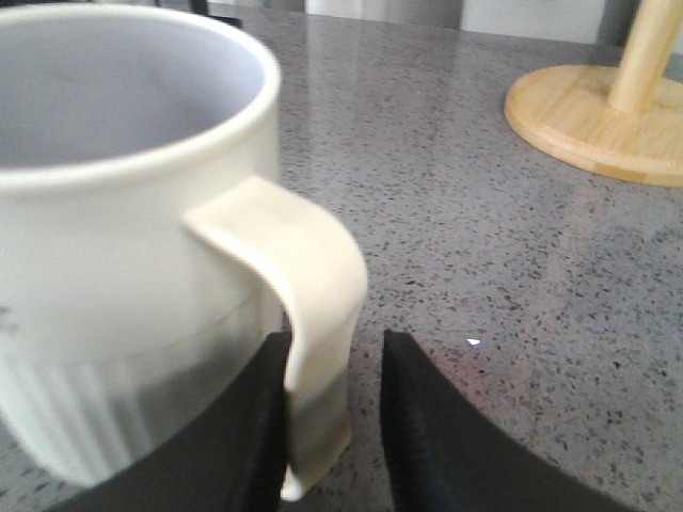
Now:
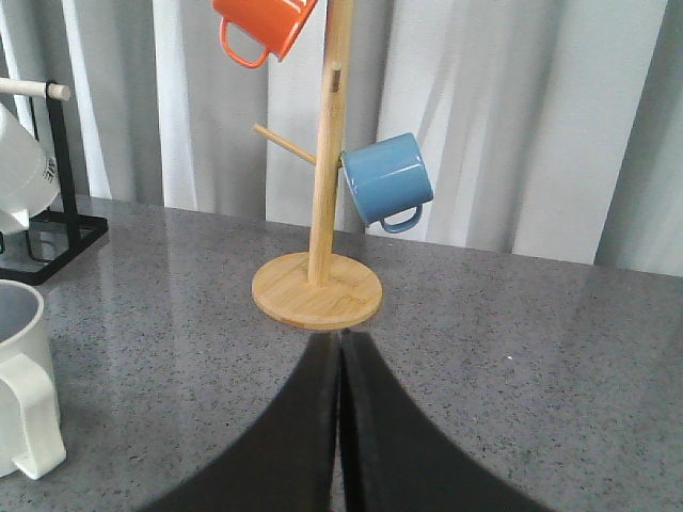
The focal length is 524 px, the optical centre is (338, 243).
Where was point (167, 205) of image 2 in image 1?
[312, 11]
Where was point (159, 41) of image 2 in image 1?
out of view
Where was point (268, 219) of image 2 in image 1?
[466, 28]
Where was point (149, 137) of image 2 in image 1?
out of view
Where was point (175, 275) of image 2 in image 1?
[371, 100]
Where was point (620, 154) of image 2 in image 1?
out of view
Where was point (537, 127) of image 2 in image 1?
out of view
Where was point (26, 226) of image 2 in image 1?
out of view
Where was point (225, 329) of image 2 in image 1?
[500, 181]
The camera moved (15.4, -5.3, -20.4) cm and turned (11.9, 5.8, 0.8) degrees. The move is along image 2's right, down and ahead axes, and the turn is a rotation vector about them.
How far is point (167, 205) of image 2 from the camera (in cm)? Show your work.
In image 1: (312, 11)
Lens distortion: small
With the camera's turn undone = (312, 11) rotated by (-11.9, -5.8, -0.8) degrees = (259, 131)
Disparity in x = 259 − 167 = 92 px
Pixels from centre = 259 − 338 = -79 px
Depth = (focal length × move right − pixels from centre × move ahead) / disparity = (524 × 15.4 − (-79) × (-20.4)) / 92 = (8069.6 − 1611.6) / 92 = 6458 / 92 = 70.2 cm
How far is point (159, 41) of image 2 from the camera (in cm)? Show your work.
In image 1: out of view, so can't triangulate
Depth by eye ≈ 59.2 cm
